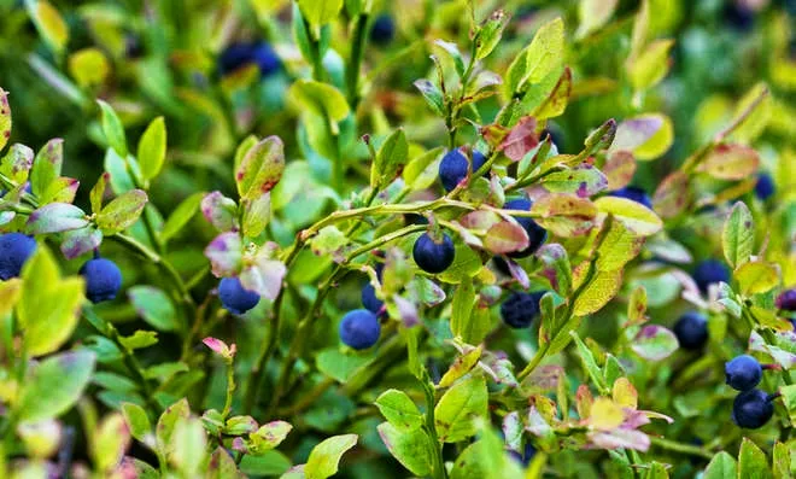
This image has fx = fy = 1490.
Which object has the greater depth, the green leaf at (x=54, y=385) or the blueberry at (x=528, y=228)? the blueberry
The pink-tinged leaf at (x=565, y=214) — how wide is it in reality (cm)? ~0.7 centimetres
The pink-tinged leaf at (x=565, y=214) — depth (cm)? ~23.5 centimetres
